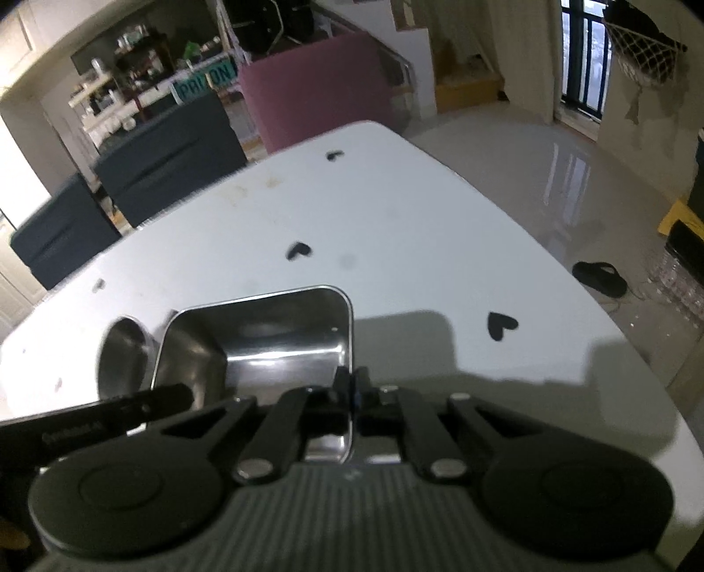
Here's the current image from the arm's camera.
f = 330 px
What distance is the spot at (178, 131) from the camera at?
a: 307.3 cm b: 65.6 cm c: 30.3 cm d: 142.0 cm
b
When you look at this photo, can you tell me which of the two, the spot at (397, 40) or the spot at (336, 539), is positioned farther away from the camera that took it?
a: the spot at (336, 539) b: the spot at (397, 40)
b
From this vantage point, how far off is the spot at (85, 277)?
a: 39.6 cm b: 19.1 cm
a
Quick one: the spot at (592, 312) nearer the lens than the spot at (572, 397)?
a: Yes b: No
b
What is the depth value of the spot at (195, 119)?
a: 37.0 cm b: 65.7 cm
b
